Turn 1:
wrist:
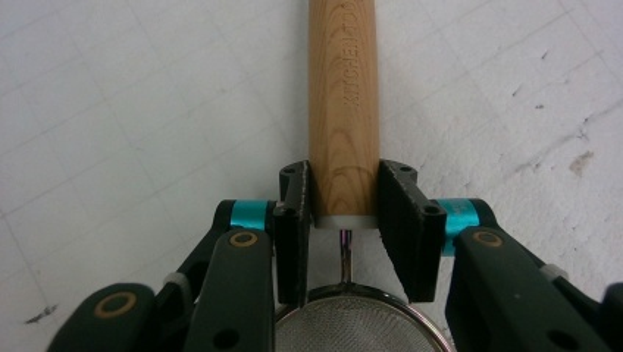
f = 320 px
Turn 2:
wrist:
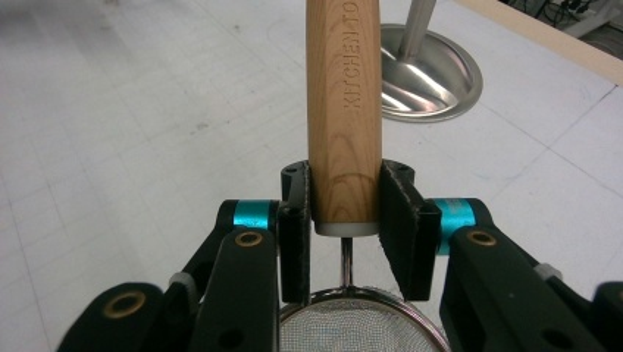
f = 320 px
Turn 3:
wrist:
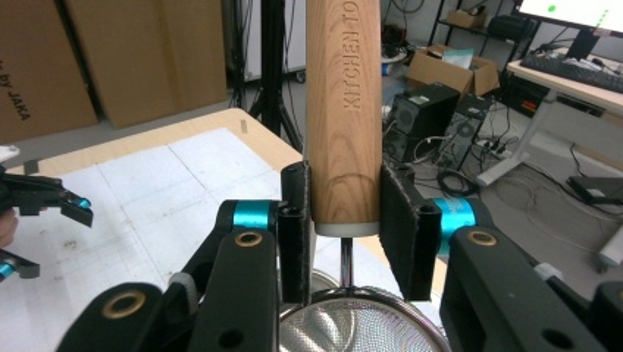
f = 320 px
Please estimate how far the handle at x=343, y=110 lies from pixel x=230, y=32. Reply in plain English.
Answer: They're about 217.9 centimeters apart.
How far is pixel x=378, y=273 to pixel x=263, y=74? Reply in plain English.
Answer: That's roughly 126.5 centimeters.
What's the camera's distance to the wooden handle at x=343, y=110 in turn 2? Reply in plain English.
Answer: 9.5 centimeters.
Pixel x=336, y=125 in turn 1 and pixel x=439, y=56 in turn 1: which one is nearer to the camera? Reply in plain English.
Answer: Pixel x=336, y=125 in turn 1, I think.
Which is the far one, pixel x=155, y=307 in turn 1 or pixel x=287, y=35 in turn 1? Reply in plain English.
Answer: Pixel x=287, y=35 in turn 1 lies farther out.
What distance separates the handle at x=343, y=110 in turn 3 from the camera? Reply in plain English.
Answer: Its depth is about 9.4 centimeters.
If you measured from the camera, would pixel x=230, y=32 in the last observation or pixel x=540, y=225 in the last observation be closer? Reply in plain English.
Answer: That would be pixel x=540, y=225 in the last observation.
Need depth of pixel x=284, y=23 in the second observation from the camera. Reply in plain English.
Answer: It's about 35.0 centimeters away.
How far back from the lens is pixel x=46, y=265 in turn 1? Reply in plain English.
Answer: Approximately 11.1 centimeters.
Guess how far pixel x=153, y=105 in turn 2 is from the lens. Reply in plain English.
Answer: Somewhere near 27.0 centimeters.
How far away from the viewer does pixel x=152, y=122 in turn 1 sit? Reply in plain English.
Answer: Its depth is about 11.8 centimeters.
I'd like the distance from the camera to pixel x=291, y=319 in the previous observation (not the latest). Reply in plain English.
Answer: Somewhere near 8.7 centimeters.
